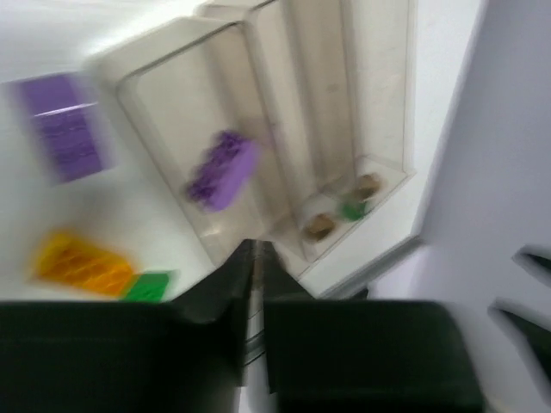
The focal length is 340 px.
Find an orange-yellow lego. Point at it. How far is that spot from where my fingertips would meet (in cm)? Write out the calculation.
Where the fingertips would meet: pixel (256, 247), depth: about 14.9 cm
Orange-yellow lego: pixel (70, 260), depth: about 22.3 cm
Ahead = object depth - fingertip depth = 22.3 - 14.9 = 7.4 cm
Right of the fingertips: about -12.7 cm
Down from the fingertips: about 1.7 cm
Total distance = sqrt(ahead^2 + right^2 + down^2) = sqrt(7.4^2 + (-12.7)^2 + 1.7^2) = 14.8 cm
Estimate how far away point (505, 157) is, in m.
0.545
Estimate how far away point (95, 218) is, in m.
0.243
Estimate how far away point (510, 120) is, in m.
0.524
